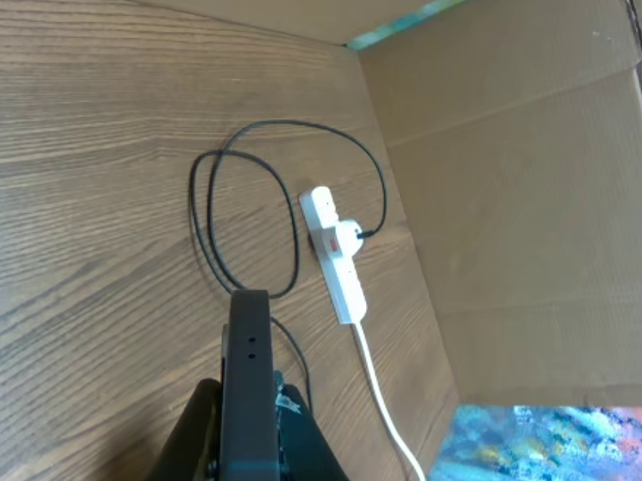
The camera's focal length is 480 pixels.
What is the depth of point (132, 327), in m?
0.426
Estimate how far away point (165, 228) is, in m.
0.483
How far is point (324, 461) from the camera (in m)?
0.062
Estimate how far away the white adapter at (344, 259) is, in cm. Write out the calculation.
True size ≈ 20.6 cm
Endpoints: (320, 187), (363, 316)
Apparent size = √((363 - 320)² + (316 - 187)²) = 136 px
Depth = focal length × true size / apparent size = 480 × 20.6 / 136 = 72.7 cm
